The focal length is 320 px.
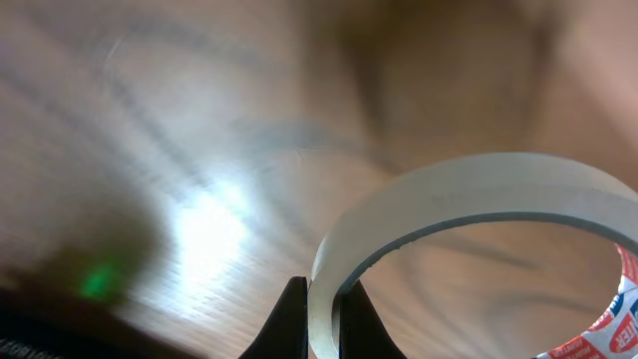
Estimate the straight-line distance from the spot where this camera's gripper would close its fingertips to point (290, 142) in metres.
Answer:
0.10

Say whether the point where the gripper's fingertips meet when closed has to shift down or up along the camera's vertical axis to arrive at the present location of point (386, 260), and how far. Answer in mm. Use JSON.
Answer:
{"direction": "down", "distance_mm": 20}

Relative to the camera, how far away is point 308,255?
207 mm

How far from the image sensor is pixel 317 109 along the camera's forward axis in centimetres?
17.1

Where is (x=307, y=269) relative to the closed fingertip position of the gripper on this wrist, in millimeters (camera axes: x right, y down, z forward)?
(-8, 25, 116)

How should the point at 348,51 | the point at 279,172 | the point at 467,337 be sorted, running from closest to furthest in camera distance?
the point at 348,51 < the point at 279,172 < the point at 467,337

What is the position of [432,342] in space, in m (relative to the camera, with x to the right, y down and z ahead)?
(0.086, 0.127, 0.251)

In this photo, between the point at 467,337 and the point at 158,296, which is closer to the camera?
the point at 158,296

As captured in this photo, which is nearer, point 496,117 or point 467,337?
point 496,117

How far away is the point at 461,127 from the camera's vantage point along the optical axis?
18.4 centimetres

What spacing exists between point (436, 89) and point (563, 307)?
21.2 centimetres

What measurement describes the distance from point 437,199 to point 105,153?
173 millimetres

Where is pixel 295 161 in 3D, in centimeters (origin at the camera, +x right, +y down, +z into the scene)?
(-1.4, -1.1, 18.1)

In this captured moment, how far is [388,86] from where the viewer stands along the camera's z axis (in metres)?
0.17

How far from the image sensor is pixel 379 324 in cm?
6.7

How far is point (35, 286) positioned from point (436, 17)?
274 millimetres

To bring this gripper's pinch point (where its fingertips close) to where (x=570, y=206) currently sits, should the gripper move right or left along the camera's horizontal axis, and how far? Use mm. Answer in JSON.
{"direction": "right", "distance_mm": 49}

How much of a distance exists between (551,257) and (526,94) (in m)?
0.13

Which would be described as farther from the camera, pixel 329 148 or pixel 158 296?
pixel 158 296

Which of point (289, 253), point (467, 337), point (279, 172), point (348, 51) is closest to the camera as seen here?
point (348, 51)

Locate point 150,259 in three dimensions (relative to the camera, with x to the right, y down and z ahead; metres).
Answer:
(-0.104, 0.048, 0.195)

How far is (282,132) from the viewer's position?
0.570 feet

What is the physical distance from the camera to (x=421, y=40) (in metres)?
0.16

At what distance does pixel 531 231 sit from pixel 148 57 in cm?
25.4

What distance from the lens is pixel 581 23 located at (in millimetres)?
168

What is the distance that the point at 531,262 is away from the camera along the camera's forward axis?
0.23 m

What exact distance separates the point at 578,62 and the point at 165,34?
0.22 meters
